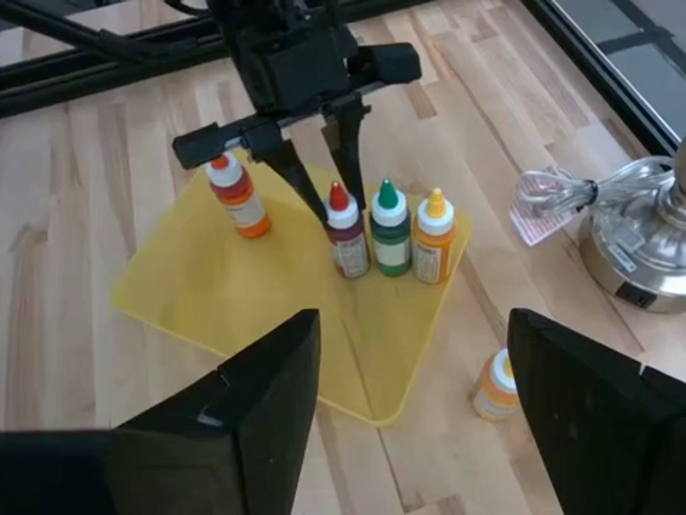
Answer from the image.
The red-capped bottle located at <342, 228> is it farther from camera than the spot at pixel <153, 329>? No.
Say which is more distant from the camera: the spot at pixel <106, 291> or the spot at pixel <309, 491>. The spot at pixel <106, 291>.
Let me know the depth of the spot at pixel <167, 424>. Approximately 2.4 inches.
how far away is the spot at pixel <162, 145> from the camera in this shot Approximately 21.8 inches.
From the camera's point of view, is the spot at pixel <99, 334> or the spot at pixel <353, 421> farther away? The spot at pixel <99, 334>.
Distance between the red-capped bottle located at <342, 228> and the spot at pixel <99, 334> please Approximately 10.0 inches.
